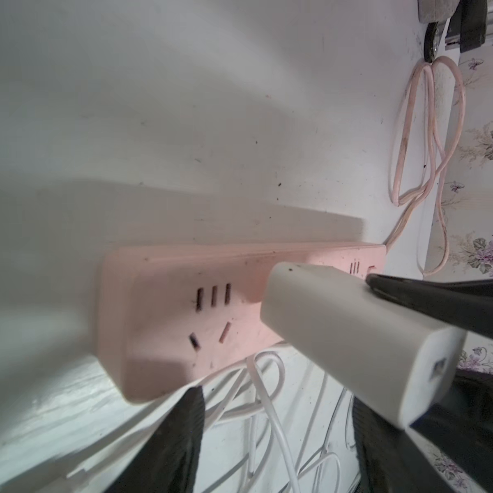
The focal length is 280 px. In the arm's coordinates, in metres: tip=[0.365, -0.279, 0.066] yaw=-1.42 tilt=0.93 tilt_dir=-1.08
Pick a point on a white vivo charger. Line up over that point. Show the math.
White vivo charger: pixel (390, 351)
Spot straight below the gripper: (227, 367)
Error right in the picture ≈ 0.004 m
Error up in the picture ≈ 0.028 m
Picture right, in the arm's axes = (cos(yaw), sin(yaw)) = (cos(-1.42), sin(-1.42)) = (0.150, -0.989)
Picture up, in the arm's axes = (-sin(yaw), cos(yaw)) = (0.989, 0.150)
Move = error right × picture right + error up × picture up = 0.004 × (0.150, -0.989) + 0.028 × (0.989, 0.150) = (0.028, 0.000) m
New position = tip + move = (0.365, -0.279) + (0.028, 0.000) = (0.393, -0.279) m
Distance to move = √(0.028² + 0.000²) = 0.028 m
Lined up before moving (within 0.02 m)? 0.028 ≥ 0.02, so no
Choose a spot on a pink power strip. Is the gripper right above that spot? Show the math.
Pink power strip: pixel (179, 295)
Spot straight below the gripper: (227, 367)
Error right in the picture ≈ -0.019 m
Error up in the picture ≈ 0.035 m
Picture right, in the arm's axes = (cos(yaw), sin(yaw)) = (cos(-1.42), sin(-1.42)) = (0.150, -0.989)
Picture up, in the arm's axes = (-sin(yaw), cos(yaw)) = (0.989, 0.150)
Move = error right × picture right + error up × picture up = -0.019 × (0.150, -0.989) + 0.035 × (0.989, 0.150) = (0.032, 0.024) m
New position = tip + move = (0.365, -0.279) + (0.032, 0.024) = (0.397, -0.255) m
Distance to move = √(0.032² + 0.024²) = 0.040 m
Lined up (within 0.02 m)? 0.040 ≥ 0.02, so no
